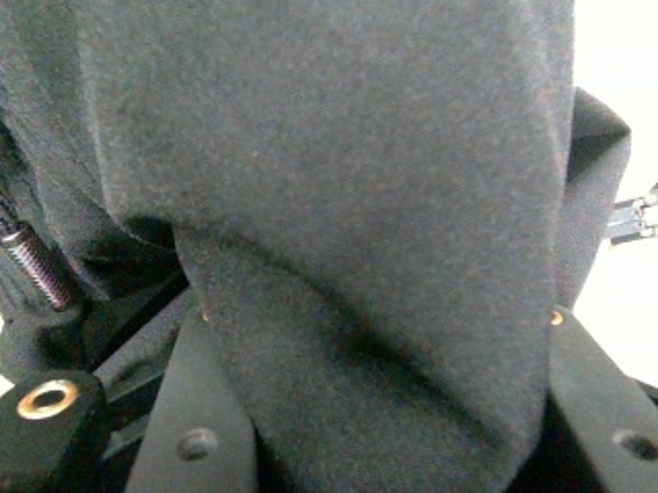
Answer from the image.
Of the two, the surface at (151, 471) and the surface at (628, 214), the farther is the surface at (628, 214).
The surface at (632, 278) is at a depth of 33.2 cm.
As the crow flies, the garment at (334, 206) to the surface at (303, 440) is 3.0 cm.
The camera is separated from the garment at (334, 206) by 5.7 cm.
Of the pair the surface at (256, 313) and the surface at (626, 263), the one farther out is the surface at (626, 263).
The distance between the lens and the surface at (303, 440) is 5.7 cm.
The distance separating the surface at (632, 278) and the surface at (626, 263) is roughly 1.2 cm.
